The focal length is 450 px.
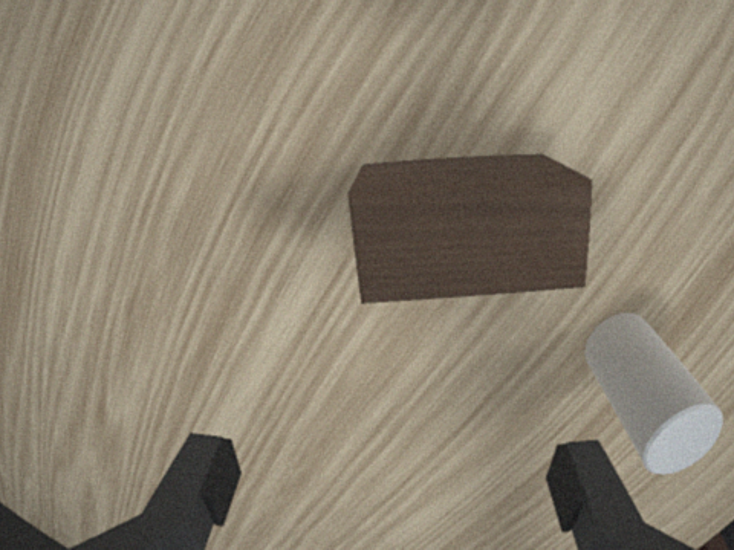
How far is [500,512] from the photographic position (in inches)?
10.33

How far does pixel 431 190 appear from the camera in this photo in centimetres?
12.7

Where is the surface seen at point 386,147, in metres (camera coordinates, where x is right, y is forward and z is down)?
(0.007, 0.177, -0.052)

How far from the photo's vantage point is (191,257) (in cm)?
20.3

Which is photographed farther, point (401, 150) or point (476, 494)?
point (476, 494)

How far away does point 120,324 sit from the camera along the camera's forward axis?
0.730 feet

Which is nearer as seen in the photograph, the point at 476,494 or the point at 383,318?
the point at 383,318

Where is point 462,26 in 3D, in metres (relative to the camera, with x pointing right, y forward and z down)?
(0.036, 0.155, -0.097)

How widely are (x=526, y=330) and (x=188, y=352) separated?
17.4 centimetres

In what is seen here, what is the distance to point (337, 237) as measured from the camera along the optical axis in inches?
7.63

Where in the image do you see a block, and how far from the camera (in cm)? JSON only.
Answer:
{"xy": [468, 226], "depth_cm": 13.0}

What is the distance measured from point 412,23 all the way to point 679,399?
177 millimetres

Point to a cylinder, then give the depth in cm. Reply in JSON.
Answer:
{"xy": [652, 394], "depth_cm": 14.6}

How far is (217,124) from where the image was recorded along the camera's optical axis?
17.7cm

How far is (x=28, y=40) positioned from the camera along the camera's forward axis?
0.162 meters

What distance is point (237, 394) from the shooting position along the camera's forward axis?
23.4cm

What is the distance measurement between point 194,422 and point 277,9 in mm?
223

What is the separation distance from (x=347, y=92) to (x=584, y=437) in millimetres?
226
